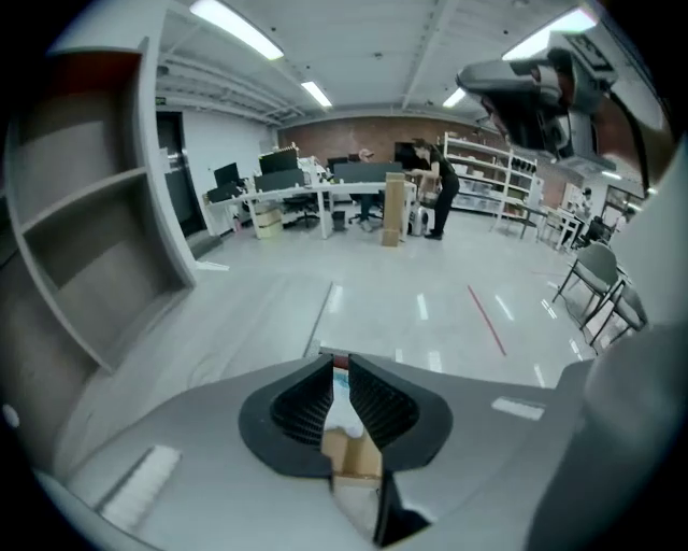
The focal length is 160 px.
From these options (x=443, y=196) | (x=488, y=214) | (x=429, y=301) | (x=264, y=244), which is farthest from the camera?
(x=488, y=214)

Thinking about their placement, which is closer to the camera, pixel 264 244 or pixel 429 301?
pixel 429 301

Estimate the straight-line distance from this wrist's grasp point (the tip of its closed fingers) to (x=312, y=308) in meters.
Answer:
0.14

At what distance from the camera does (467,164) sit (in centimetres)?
315.9

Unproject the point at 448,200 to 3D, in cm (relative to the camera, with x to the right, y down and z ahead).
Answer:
(144.4, -100.4, 185.4)

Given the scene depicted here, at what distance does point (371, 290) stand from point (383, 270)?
0.33m

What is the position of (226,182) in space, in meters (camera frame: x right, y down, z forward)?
(-1.975, -1.561, 2.162)

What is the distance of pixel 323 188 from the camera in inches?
76.29

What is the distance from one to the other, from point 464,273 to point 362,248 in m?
1.22

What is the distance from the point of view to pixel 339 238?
2.38 m

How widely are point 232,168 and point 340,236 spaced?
2.11 metres

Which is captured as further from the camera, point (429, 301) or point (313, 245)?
point (313, 245)

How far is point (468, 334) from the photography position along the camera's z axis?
2.909ft

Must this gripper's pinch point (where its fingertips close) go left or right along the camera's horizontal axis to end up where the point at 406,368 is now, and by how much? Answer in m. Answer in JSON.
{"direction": "right", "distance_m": 0.028}

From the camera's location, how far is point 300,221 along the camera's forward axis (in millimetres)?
3322

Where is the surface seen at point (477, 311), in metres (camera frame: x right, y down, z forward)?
(1.055, 0.292, 1.027)

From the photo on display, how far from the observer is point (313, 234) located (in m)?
2.61

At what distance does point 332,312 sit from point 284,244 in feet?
5.15

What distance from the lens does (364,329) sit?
1025mm

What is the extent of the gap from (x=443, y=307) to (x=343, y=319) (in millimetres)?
776

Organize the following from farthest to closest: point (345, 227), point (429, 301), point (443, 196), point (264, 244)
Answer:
point (345, 227) > point (264, 244) > point (443, 196) > point (429, 301)

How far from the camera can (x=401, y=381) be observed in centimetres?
6.6

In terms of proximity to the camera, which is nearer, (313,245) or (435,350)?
(435,350)

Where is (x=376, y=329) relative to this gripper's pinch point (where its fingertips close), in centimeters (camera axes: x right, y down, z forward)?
(21.6, 31.4, 90.9)

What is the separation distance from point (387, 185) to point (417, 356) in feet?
5.50

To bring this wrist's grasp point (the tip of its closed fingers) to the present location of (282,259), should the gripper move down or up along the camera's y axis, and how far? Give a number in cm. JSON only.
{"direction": "up", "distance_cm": 23.3}

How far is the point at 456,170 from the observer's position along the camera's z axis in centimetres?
313.9
